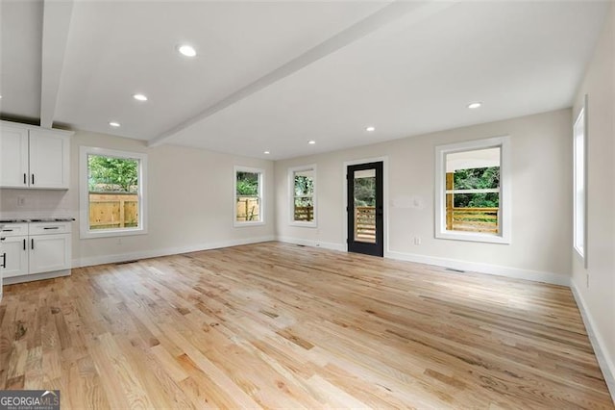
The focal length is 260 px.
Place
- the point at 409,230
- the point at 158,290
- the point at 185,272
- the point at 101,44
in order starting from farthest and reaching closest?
the point at 409,230 > the point at 185,272 > the point at 158,290 > the point at 101,44

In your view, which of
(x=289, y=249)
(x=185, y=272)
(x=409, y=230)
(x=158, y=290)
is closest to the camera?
(x=158, y=290)

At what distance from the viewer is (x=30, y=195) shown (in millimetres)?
4133

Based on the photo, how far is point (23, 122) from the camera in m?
4.07

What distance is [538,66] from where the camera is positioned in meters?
2.45

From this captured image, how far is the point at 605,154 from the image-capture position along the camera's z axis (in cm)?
181

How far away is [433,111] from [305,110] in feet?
5.88

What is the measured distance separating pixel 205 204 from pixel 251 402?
5324mm

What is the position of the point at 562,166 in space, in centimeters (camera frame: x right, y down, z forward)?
(348, -53, 352)

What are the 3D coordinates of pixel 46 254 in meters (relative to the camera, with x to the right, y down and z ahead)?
(-3.86, 0.73, 3.82)

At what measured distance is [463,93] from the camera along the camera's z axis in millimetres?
3025

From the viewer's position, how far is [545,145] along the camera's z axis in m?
3.63

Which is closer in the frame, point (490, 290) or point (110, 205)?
point (490, 290)

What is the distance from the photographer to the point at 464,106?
3.43 metres

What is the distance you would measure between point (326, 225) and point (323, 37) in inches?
187

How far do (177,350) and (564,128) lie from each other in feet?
17.1

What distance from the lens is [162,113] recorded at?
3732mm

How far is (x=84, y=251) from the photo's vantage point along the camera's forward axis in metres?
4.58

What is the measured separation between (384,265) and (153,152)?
515 cm

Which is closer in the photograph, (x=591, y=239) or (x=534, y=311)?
(x=591, y=239)

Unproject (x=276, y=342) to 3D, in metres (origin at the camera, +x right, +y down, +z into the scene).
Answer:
(-0.25, 1.10, 2.07)

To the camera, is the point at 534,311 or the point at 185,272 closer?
the point at 534,311

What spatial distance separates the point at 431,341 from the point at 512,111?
3.41 m
